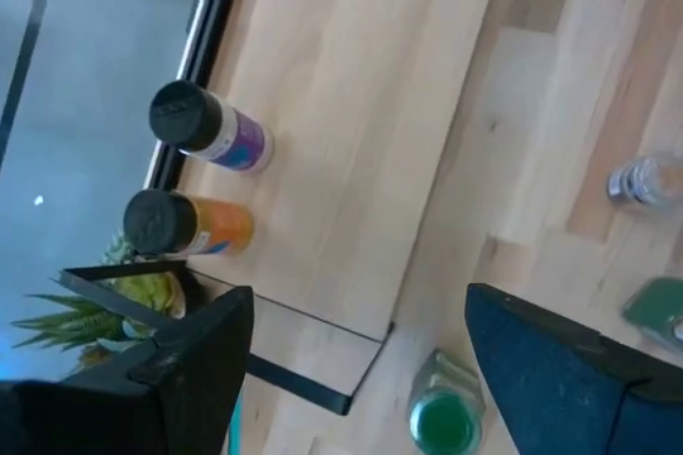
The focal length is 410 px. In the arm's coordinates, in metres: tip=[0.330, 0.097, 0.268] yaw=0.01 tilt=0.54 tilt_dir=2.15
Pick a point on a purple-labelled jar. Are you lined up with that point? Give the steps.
Purple-labelled jar: at (196, 124)
Where the gripper would land: (425, 279)
Offset right in the picture ≈ -0.130 m
Offset up in the picture ≈ 0.103 m
Picture right, in the arm's axes = (cos(yaw), sin(yaw)) = (cos(0.01), sin(0.01)) = (1.000, 0.010)
Picture up, in the arm's axes = (-sin(yaw), cos(yaw)) = (-0.010, 1.000)
Move = offset right * picture right + offset up * picture up = -0.130 * (1.000, 0.010) + 0.103 * (-0.010, 1.000) = (-0.131, 0.102) m
New position = tip + move = (0.330, 0.097) + (-0.131, 0.102) = (0.199, 0.199) m
Length of the move = sqrt((-0.131)^2 + 0.102^2) = 0.166 m
Lined up (within 0.02 m)? 0.166 >= 0.02, so no
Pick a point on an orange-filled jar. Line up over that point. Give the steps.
Orange-filled jar: at (177, 223)
Where the gripper would land: (425, 279)
Offset right in the picture ≈ -0.146 m
Offset up in the picture ≈ 0.039 m
Picture right, in the arm's axes = (cos(yaw), sin(yaw)) = (cos(0.01), sin(0.01)) = (1.000, 0.010)
Picture up, in the arm's axes = (-sin(yaw), cos(yaw)) = (-0.010, 1.000)
Move = offset right * picture right + offset up * picture up = -0.146 * (1.000, 0.010) + 0.039 * (-0.010, 1.000) = (-0.146, 0.038) m
New position = tip + move = (0.330, 0.097) + (-0.146, 0.038) = (0.184, 0.135) m
Length of the move = sqrt((-0.146)^2 + 0.038^2) = 0.151 m
Lined up already (within 0.02 m)? 0.151 >= 0.02, so no
